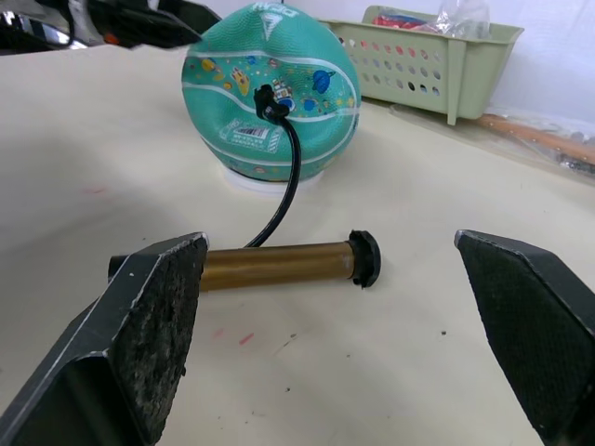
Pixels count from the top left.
By what amount is the point at (269, 34) deeper than the point at (302, 343)? Answer in inches. Digits only.
Answer: 3.2
Depth check: is the point at (363, 303) in front of the point at (320, 123) from the camera's point of view?
Answer: yes
Checking: how far is the point at (542, 270) from my camera right now? Answer in inches. Digits only.
Answer: 2.8
Relative to the camera, is the point at (176, 209) nearer than the point at (136, 411)?
Answer: no
Judging from the image, how far is the point at (176, 209) from the point at (363, 303)? Answer in inches. Digits only.
Answer: 7.6
Distance between the point at (269, 34) and the point at (320, 123) please
Answer in inches. Digits only.
Answer: 3.8
